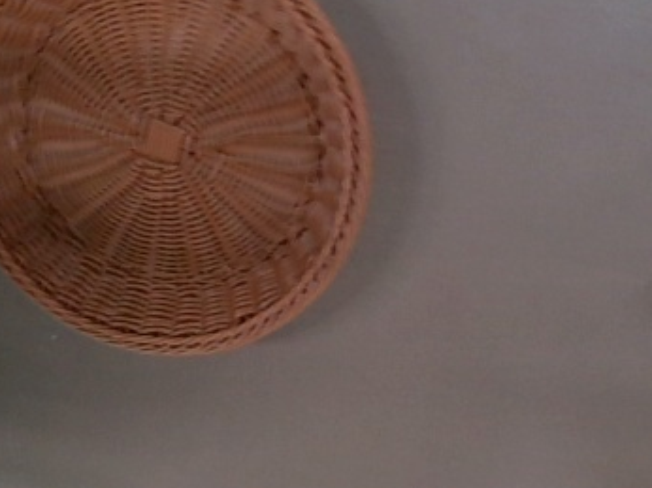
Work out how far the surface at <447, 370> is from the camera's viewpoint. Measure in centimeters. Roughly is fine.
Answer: 56 centimeters.
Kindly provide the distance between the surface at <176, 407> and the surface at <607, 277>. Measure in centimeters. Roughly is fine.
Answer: 35 centimeters.
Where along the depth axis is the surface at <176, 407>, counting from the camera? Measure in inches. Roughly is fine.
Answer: 24 inches.
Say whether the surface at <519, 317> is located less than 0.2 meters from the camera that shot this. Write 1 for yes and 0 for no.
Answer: 0
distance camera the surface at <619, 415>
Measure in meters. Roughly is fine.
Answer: 0.56 meters.
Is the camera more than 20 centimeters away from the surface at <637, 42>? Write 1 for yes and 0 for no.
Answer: 1
